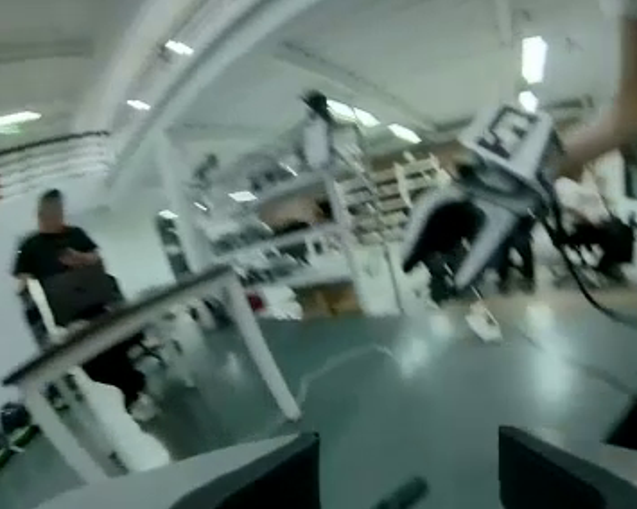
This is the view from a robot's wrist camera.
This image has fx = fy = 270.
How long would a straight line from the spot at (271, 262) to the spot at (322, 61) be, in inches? ~88.3 inches
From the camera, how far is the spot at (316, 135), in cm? I'd say 180.8 centimetres.
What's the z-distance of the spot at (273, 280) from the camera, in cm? Somewhere near 258.4 centimetres.
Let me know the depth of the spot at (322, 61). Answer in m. 2.846 metres.
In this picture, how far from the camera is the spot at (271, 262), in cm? Estimated at 260.6 centimetres.
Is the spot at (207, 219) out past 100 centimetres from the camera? Yes.
